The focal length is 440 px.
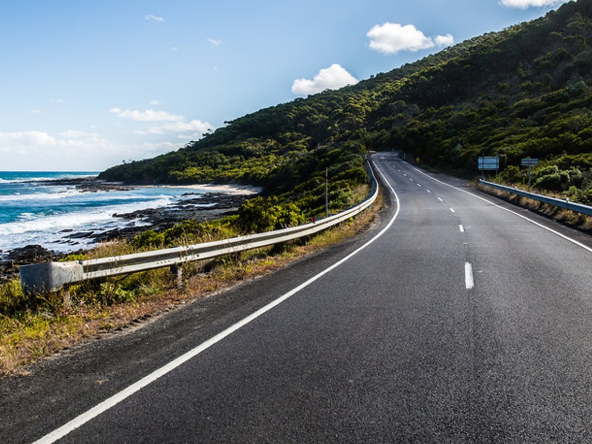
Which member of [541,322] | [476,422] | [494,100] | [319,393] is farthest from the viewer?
[494,100]

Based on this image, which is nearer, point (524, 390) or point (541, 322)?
point (524, 390)

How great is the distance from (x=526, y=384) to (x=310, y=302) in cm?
345

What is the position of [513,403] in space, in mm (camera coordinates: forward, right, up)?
(3466, 1750, -1445)

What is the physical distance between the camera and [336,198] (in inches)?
1142

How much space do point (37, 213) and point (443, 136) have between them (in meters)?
50.7

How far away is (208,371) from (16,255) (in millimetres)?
24894

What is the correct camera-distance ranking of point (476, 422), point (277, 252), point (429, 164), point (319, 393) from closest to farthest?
point (476, 422) < point (319, 393) < point (277, 252) < point (429, 164)

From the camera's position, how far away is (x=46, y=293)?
20.7 feet

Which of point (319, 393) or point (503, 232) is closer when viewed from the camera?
point (319, 393)

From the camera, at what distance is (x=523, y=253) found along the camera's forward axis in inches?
410

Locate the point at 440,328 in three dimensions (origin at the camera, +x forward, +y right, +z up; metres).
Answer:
(5.29, 1.76, -1.29)

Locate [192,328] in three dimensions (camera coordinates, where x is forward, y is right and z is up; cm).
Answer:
(577, -127, -133)

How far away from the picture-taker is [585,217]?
1568cm

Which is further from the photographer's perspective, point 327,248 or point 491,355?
point 327,248

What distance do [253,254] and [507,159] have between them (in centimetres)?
3444

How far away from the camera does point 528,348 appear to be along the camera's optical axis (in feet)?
15.1

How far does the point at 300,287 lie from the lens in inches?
308

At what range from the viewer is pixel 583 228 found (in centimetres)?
1474

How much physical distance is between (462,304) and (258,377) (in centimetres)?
348

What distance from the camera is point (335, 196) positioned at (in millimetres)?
29976

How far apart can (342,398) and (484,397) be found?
1160 mm

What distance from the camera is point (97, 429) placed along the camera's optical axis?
342 cm
